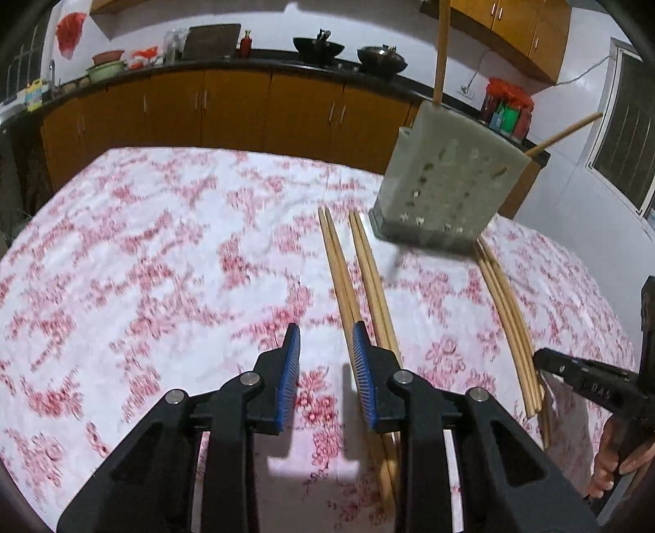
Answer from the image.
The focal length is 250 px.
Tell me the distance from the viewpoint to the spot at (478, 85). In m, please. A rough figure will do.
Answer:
1.4
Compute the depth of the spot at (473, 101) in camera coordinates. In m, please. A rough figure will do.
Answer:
1.5
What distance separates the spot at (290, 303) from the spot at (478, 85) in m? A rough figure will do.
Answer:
2.3
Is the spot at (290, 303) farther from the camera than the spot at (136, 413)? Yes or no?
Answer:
yes
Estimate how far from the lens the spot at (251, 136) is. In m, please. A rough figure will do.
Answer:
1.2
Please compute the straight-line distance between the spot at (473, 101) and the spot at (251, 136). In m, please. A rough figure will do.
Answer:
1.8
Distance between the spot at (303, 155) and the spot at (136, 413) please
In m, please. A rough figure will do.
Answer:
1.4
